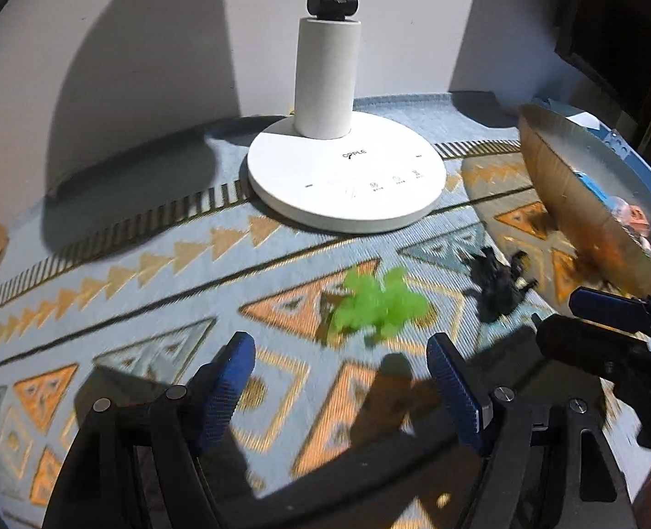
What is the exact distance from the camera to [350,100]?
0.648 feet

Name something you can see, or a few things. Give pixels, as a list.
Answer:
- gold ribbed bowl (603, 213)

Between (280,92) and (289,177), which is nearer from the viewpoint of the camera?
(289,177)

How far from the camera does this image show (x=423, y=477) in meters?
0.094

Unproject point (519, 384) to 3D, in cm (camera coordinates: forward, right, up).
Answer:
(11.9, 10.7, -6.7)

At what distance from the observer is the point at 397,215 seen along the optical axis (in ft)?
0.543

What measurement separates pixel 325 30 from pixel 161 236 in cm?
17.7

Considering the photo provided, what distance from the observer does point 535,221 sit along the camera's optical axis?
0.199 meters

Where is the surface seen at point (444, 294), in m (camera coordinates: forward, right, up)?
(0.153, 0.069, -0.017)

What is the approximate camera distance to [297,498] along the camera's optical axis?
0.089 m

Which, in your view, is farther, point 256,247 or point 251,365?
point 256,247

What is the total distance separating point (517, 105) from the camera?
356mm

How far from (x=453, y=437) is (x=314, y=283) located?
0.359ft

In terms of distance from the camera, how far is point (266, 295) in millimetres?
148

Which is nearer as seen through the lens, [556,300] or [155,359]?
[155,359]

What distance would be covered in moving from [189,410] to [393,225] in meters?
0.148

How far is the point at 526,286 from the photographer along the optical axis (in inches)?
5.50

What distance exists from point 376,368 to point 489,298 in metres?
0.085
